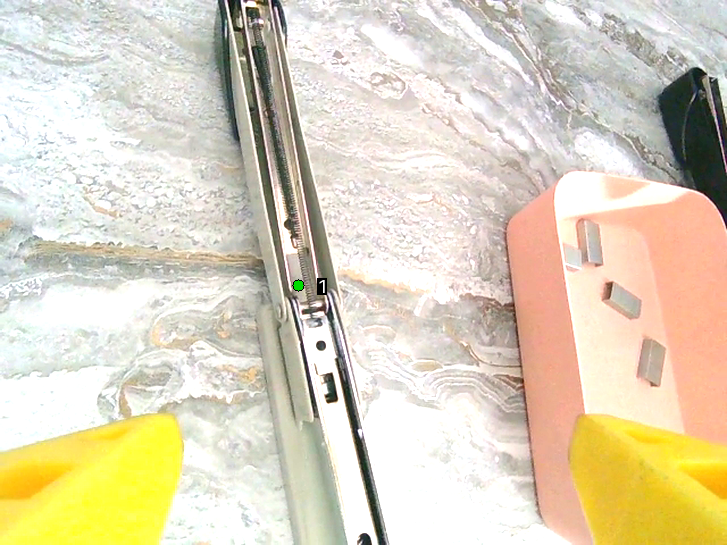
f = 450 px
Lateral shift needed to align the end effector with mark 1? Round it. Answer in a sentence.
The left/right displacement of mark 1 relative to the tool tip is 1 in to the left.

